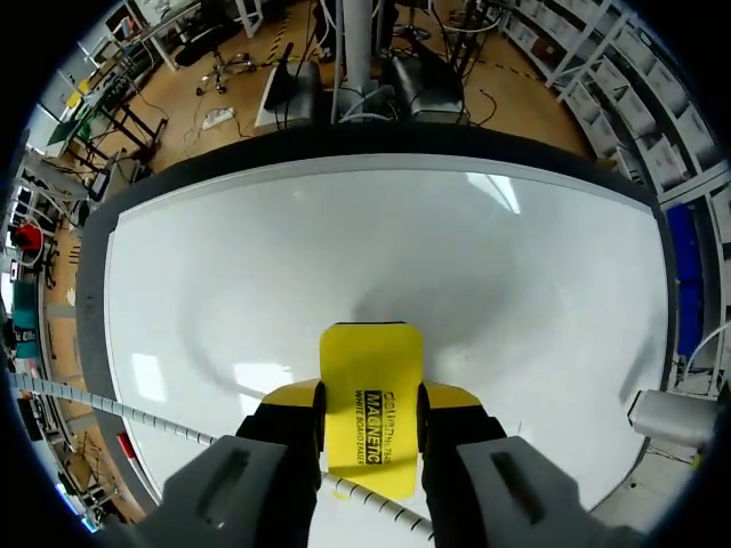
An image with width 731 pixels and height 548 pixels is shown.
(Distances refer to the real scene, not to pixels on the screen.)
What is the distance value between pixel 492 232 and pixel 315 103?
2.990 feet

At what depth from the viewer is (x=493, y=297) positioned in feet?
0.54

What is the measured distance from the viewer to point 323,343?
102 mm

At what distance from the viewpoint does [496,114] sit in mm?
1095

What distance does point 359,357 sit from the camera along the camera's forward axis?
0.10 metres

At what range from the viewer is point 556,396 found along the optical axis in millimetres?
157

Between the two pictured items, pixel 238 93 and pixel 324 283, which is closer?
pixel 324 283

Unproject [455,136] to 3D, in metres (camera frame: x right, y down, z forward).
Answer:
(0.078, -0.133, 0.185)

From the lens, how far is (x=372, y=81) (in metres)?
0.73

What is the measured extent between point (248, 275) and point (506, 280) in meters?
0.20

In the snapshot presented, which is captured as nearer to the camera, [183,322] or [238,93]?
[183,322]

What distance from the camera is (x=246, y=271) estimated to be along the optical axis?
0.16 metres

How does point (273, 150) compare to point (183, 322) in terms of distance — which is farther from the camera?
point (273, 150)

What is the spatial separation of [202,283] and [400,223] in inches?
6.50

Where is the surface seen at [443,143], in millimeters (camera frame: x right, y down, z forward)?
(64, -121, 183)

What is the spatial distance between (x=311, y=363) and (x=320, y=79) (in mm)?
1161

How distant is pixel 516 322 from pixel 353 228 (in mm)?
146

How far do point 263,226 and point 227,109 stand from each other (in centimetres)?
161.1

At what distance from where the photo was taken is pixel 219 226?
16.8 cm

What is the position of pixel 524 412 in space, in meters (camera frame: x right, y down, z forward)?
(0.134, 0.117, 0.155)

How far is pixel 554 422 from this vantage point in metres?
0.15
